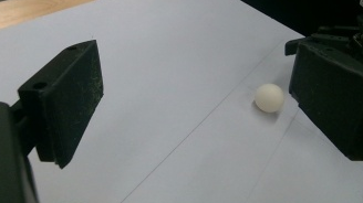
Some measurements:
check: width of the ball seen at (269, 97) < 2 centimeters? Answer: No.
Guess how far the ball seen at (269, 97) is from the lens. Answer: 32.3 centimeters.
